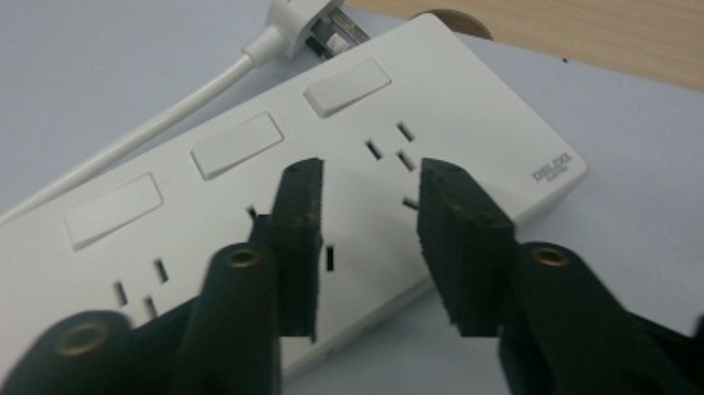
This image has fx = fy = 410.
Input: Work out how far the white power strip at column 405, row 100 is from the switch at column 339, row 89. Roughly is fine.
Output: 1 inch
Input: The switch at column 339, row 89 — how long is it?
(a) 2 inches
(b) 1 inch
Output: (b) 1 inch
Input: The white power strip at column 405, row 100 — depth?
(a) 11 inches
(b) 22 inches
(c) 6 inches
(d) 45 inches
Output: (c) 6 inches
